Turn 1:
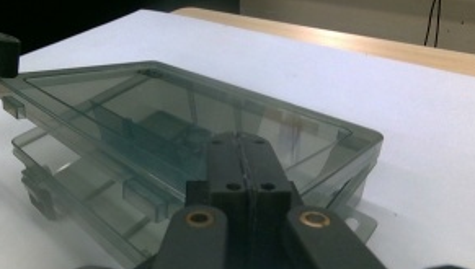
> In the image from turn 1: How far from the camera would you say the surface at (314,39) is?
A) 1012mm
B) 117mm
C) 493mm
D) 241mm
C
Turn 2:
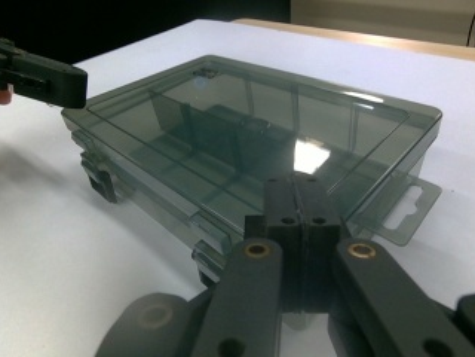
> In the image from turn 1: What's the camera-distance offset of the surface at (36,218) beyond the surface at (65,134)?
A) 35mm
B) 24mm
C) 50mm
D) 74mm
C
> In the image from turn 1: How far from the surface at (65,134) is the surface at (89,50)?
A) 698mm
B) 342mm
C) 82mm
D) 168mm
B
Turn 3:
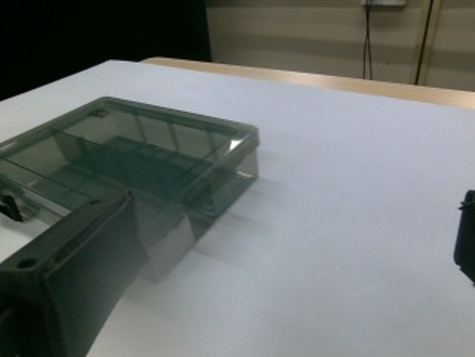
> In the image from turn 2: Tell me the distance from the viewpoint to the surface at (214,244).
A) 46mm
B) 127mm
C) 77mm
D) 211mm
B
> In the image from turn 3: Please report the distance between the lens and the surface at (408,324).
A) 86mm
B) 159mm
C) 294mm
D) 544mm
B
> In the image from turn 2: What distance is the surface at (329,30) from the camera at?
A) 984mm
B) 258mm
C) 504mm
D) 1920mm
C
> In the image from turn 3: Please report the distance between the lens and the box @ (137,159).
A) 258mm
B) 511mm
A
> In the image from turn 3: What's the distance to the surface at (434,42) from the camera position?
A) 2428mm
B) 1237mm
B
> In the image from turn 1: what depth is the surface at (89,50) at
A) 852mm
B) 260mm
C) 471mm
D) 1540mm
C
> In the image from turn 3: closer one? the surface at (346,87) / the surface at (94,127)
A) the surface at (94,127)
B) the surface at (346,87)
A
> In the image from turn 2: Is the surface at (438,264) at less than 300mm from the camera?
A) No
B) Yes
B
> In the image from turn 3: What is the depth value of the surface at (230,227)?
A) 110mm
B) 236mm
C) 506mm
B
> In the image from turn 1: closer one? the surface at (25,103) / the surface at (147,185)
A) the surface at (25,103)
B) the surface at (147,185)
B
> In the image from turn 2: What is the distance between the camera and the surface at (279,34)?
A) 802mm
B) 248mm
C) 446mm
C
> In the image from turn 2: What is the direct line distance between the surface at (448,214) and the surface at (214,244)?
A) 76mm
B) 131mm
B
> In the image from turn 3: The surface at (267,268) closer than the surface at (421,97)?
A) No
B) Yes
B
